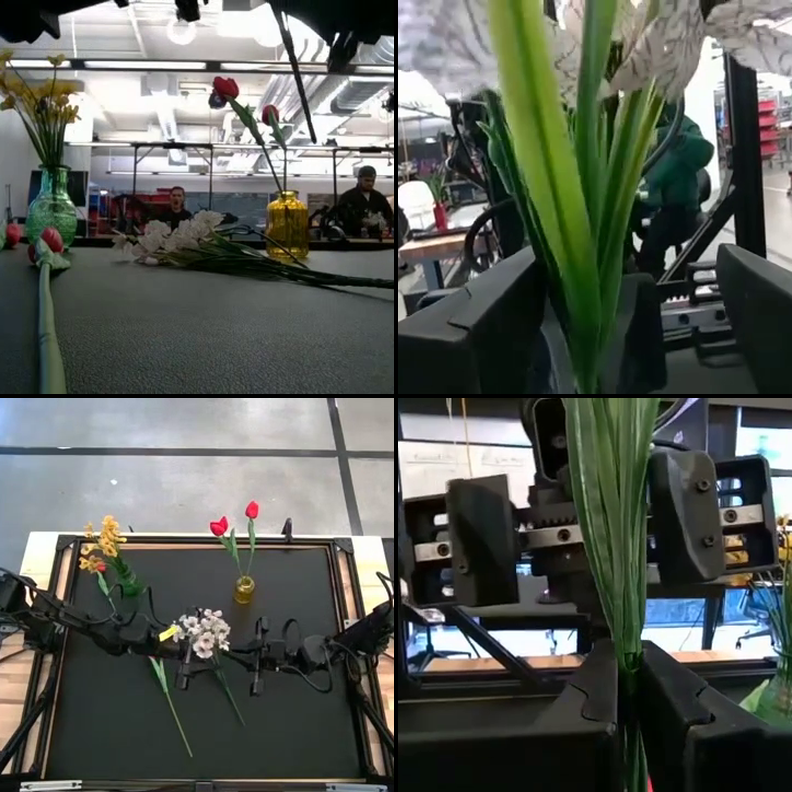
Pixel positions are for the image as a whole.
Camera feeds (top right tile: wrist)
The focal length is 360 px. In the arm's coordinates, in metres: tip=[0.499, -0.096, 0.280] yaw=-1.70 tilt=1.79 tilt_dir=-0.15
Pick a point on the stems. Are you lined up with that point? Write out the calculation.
Stems: pixel (580, 219)
Where the gripper would land if lowered straight down: (637, 261)
Error right in the picture ≈ -0.014 m
Error up in the picture ≈ -0.019 m (measured in the arm's xy plane; from this camera angle, the point appears above the landing spot)
Picture right, in the arm's axes = (cos(yaw), sin(yaw)) = (cos(-1.70), sin(-1.70)) = (-0.129, -0.992)
Picture up, in the arm's axes = (-sin(yaw), cos(yaw)) = (0.992, -0.129)
Move = error right · picture right + error up · picture up = -0.014 · (-0.129, -0.992) + (-0.019) · (0.992, -0.129) = (-0.017, 0.016) m
Goal = tip + move = (0.499, -0.096) + (-0.017, 0.016) = (0.482, -0.080) m
Length of the move = √((-0.017)² + 0.016²) = 0.023 m
Lined up (within 0.02 m)? 0.023 ≥ 0.02, so no
